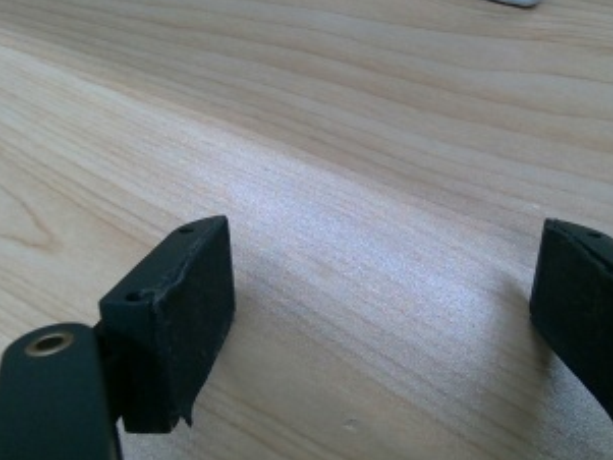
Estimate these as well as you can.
The distance between the camera and the spot at <373, 271> comes out to 109 mm.
From the lens, the spot at <556, 141> is about 124 mm away.
From the lens, the spot at <94, 153> is about 133 mm away.
The Euclidean distance from the spot at <267, 404> to the spot at <94, 153> measures 87 mm.
